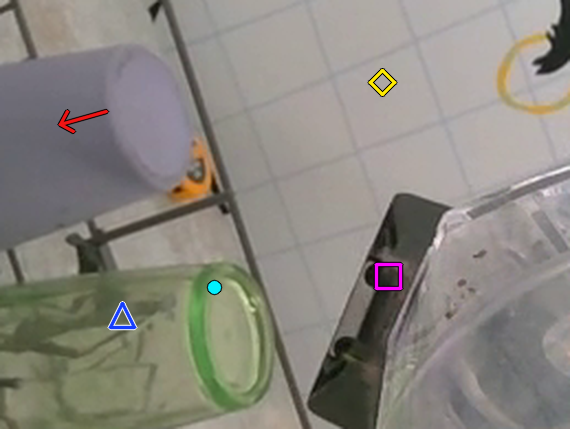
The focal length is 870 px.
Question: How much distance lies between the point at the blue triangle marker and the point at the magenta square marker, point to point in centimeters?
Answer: 15.6 cm

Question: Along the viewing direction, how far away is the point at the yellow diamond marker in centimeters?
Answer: 77.6 cm

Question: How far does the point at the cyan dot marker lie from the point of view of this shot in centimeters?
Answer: 34.3 cm

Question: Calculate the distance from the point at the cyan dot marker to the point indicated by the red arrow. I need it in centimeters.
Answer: 8.6 cm

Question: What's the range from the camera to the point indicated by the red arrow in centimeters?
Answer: 34.3 cm

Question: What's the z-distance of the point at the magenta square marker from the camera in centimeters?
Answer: 21.6 cm

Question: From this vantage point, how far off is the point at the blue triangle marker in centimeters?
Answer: 34.2 cm

